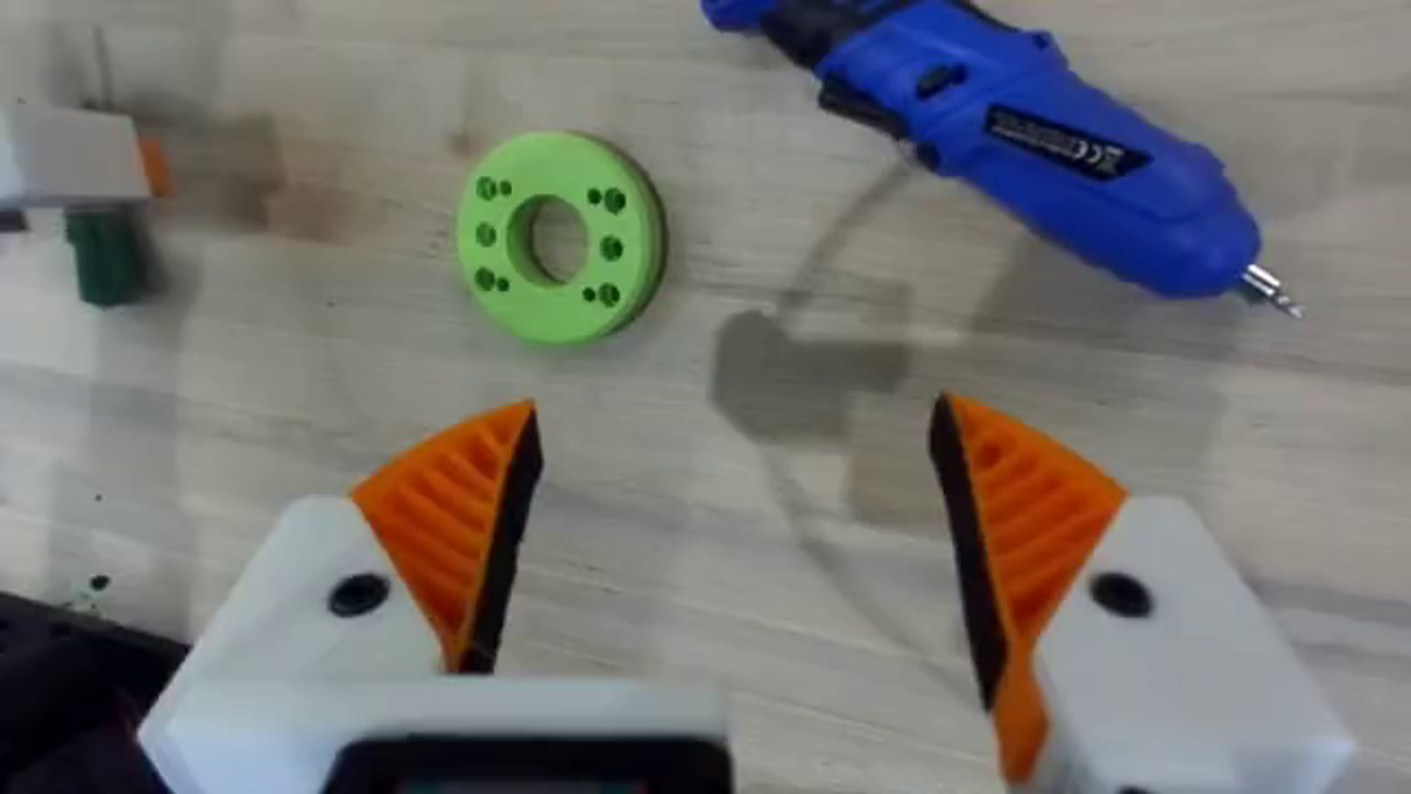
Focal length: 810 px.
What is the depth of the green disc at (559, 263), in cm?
33.3
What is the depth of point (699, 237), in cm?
34.0
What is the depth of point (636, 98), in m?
0.34
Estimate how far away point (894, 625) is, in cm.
35.3
